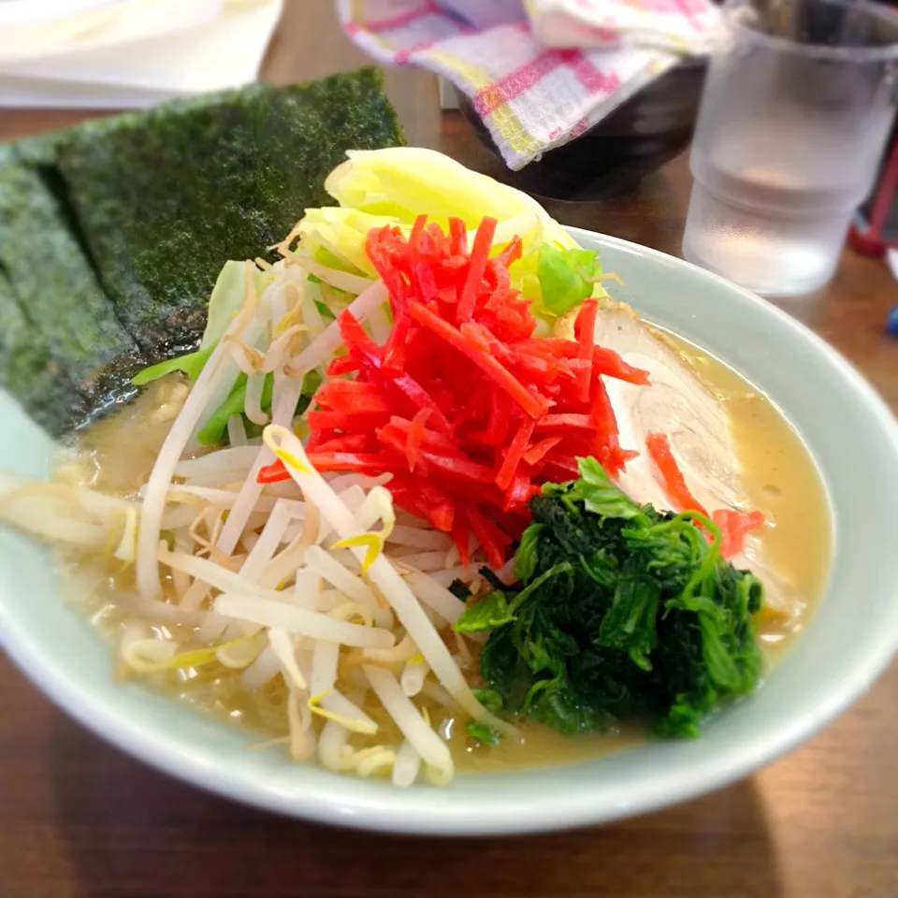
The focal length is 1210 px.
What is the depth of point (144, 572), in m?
0.27
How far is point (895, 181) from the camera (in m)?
0.39
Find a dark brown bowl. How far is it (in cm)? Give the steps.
Pixel: (614, 140)
Edges: (511, 183), (698, 107)
Size in the image = sqrt((698 - 511)^2 + (183 - 107)^2) = 202 px
Actual size: about 6.8 cm
Depth = focal length * actual size / size in the image = 1210 * 6.8 / 202 = 40.7 cm
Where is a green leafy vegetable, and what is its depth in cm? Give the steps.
Pixel: (619, 615)
Edges: (485, 596), (754, 638)
Size in the image = sqrt((754 - 485)^2 + (638 - 596)^2) = 272 px
Actual size: about 5.6 cm
Depth = focal length * actual size / size in the image = 1210 * 5.6 / 272 = 24.9 cm
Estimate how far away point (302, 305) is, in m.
0.31
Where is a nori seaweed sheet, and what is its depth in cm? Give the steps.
Pixel: (209, 187)
Edges: (94, 257), (380, 83)
Size in the image = sqrt((380 - 94)^2 + (257 - 83)^2) = 335 px
Actual size: about 9.0 cm
Depth = focal length * actual size / size in the image = 1210 * 9.0 / 335 = 32.5 cm
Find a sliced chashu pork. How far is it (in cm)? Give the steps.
Pixel: (683, 429)
Edges: (601, 306), (789, 615)
Size in the image = sqrt((789 - 601)^2 + (615 - 306)^2) = 362 px
Actual size: about 9.3 cm
Depth = focal length * actual size / size in the image = 1210 * 9.3 / 362 = 31.1 cm
